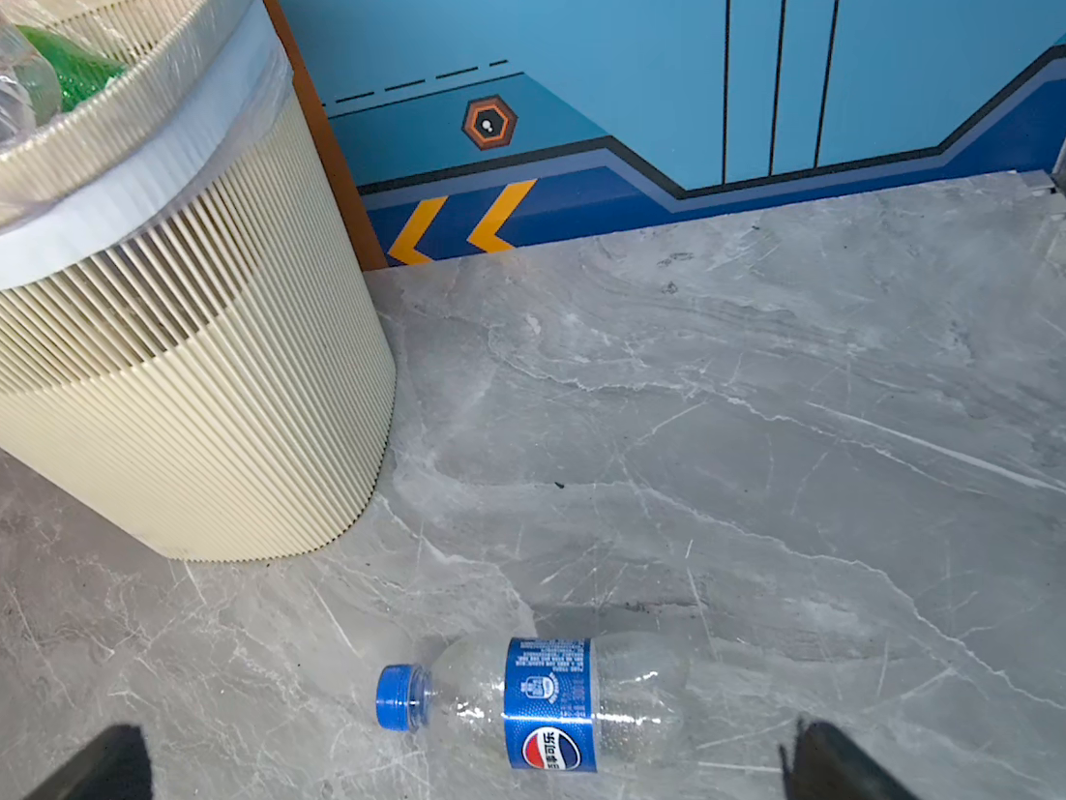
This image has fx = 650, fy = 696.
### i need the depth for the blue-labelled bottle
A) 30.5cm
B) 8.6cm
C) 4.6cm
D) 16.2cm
A) 30.5cm

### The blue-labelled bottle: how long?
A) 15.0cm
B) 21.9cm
A) 15.0cm

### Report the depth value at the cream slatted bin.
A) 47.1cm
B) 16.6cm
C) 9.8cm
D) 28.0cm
D) 28.0cm

